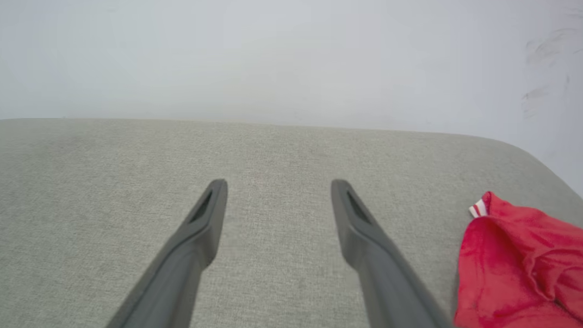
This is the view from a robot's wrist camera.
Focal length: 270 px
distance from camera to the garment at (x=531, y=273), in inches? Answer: It's 7.6 inches away.
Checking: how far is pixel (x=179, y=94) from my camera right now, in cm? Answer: I'd say 62.1 centimeters.
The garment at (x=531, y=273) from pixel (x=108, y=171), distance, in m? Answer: Around 0.434 meters.
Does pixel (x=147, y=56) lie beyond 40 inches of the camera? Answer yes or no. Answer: no
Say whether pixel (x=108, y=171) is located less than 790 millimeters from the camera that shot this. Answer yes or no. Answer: yes
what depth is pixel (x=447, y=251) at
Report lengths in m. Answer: Around 0.245 meters.
